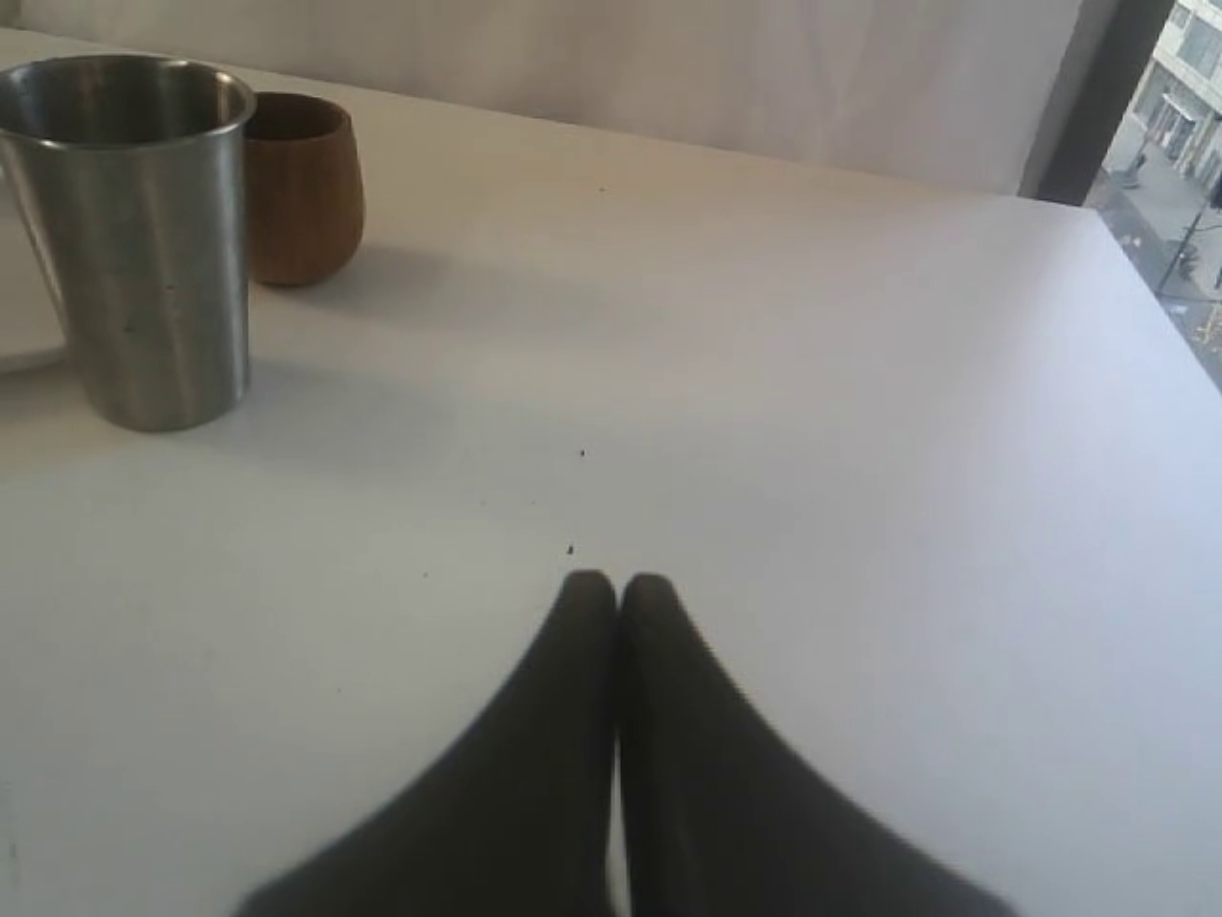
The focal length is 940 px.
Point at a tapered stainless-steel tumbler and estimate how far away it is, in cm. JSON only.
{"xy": [155, 205], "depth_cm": 30.1}
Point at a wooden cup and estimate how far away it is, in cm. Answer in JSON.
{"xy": [302, 167], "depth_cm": 41.5}
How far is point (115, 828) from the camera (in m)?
0.237
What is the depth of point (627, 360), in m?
0.444
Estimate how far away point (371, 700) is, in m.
0.276
